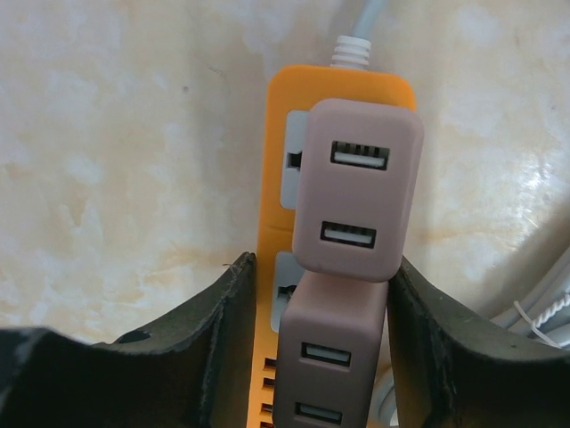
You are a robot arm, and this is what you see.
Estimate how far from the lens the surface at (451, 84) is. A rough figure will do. 6 inches
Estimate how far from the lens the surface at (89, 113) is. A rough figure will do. 7 inches
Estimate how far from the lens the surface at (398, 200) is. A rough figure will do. 3 inches
